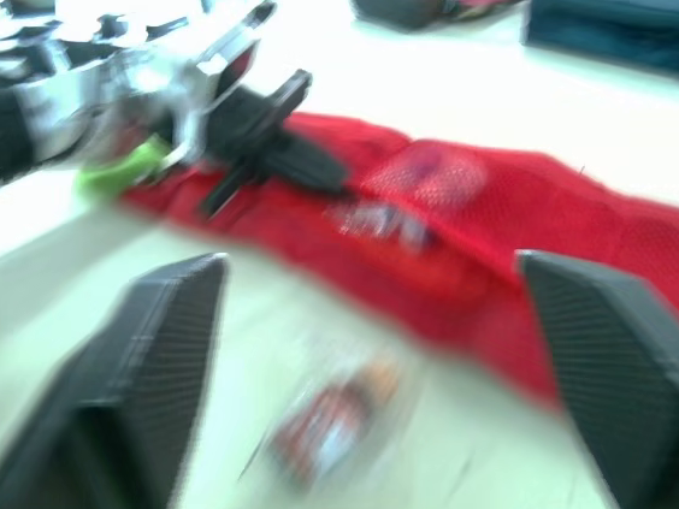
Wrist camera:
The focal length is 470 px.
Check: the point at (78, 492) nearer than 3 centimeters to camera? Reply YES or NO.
NO.
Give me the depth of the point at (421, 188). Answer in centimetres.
31.3 centimeters.
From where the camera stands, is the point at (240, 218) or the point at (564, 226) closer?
The point at (564, 226).
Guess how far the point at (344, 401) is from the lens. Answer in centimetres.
20.4 centimeters.
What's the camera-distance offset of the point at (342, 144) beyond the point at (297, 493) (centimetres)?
17.1 centimeters.
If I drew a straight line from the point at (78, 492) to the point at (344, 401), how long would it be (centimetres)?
15.2 centimeters.
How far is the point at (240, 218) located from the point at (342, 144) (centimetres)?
10.1 centimeters.
